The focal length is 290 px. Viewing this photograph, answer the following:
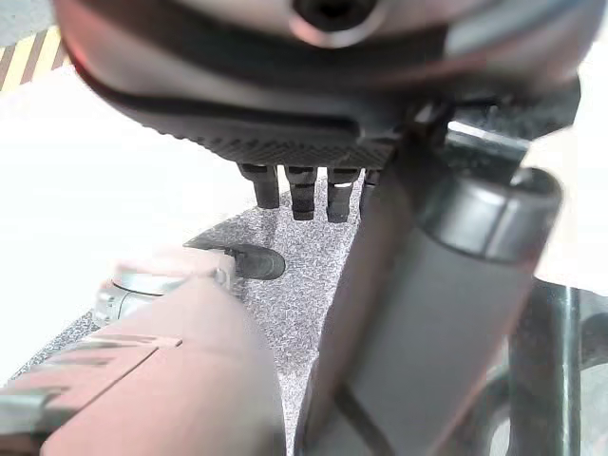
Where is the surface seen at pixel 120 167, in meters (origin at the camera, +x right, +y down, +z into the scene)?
(-0.368, -0.133, 0.539)

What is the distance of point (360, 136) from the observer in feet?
0.204

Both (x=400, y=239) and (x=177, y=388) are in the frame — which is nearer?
(x=400, y=239)

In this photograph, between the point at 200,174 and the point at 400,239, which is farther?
the point at 200,174

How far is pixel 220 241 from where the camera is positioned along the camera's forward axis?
22.71 inches

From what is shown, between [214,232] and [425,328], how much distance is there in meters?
0.564

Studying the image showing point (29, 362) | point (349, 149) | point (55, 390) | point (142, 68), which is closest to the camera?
point (142, 68)

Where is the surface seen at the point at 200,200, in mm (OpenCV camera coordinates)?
(-231, -76, 571)

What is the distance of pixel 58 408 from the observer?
0.132 metres

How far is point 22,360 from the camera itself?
0.492 meters

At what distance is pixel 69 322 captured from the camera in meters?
0.514

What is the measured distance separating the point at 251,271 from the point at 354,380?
1.648 feet

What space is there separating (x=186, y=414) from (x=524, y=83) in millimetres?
181

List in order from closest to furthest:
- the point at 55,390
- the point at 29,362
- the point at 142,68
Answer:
the point at 142,68, the point at 55,390, the point at 29,362

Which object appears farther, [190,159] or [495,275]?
[190,159]

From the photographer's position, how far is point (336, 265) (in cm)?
63.8

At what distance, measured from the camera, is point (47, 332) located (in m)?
0.504

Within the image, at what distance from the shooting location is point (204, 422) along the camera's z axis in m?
0.146

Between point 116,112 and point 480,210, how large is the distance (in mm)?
682

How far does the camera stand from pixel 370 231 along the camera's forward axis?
0.068 meters

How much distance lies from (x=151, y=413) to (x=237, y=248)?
1.429ft

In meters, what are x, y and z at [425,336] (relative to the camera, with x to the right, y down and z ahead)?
(0.022, 0.020, 0.060)

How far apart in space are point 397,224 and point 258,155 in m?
0.043
